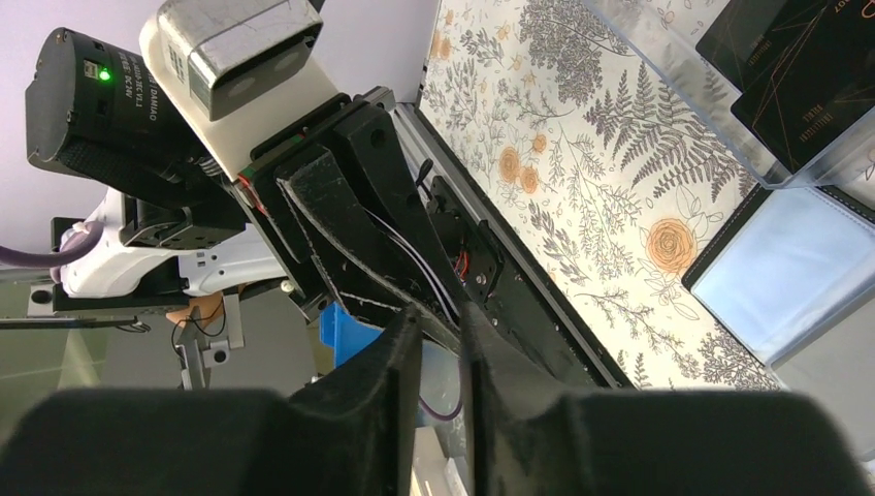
Hey, if I nudge the gripper 10 cm forward, are the fingertips going to end up past the card holder at pixel [782, 269]?
A. Yes
B. No
A.
Is the dark card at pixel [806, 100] more than 40 cm from the gripper's fingertips in a straight line?
A. Yes
B. No
B.
From the dark card, is the card holder at pixel [782, 269] down or up in the frame?
A. up
B. down
B.
hey, is the card holder at pixel [782, 269] to the right of the gripper right now?
A. Yes
B. No
A.
